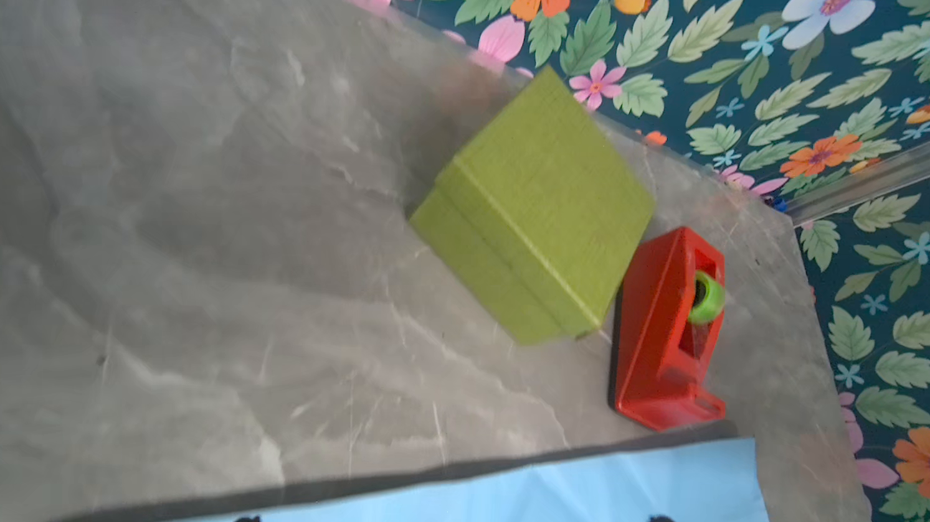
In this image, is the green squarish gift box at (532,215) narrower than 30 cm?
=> Yes
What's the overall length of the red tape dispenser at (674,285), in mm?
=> 157
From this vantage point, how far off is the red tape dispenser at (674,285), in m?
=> 0.345
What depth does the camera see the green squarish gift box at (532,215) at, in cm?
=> 25.2
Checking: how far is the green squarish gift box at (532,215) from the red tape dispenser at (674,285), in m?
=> 0.168
